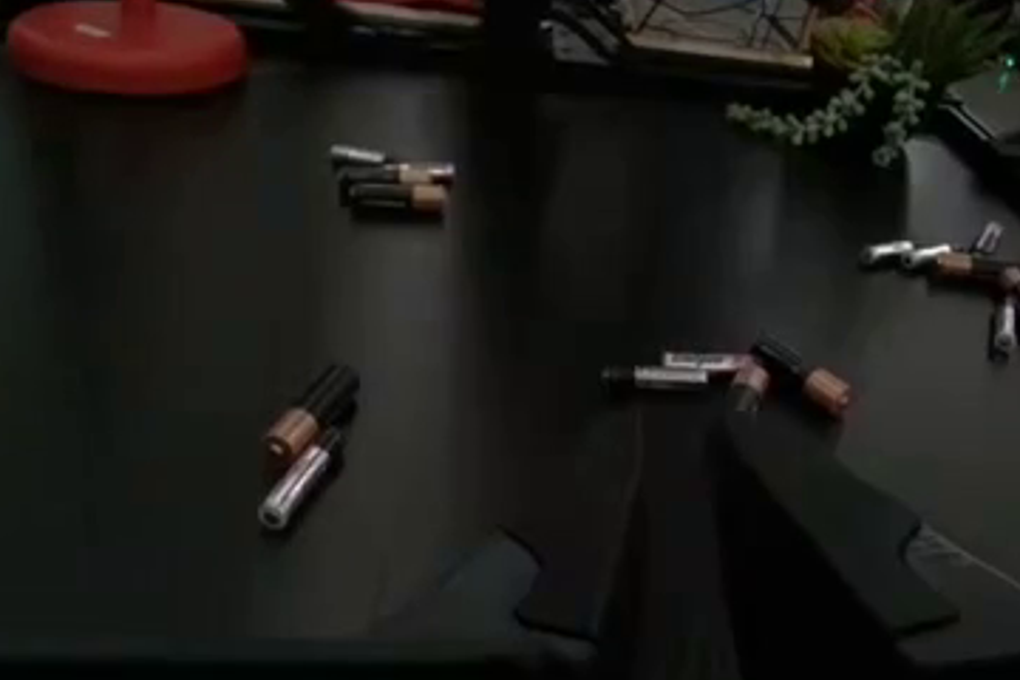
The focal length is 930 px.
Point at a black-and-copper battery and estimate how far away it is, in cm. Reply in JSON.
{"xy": [823, 386], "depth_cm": 38.7}
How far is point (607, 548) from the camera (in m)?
0.071
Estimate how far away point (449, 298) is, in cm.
42.9
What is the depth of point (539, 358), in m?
0.395
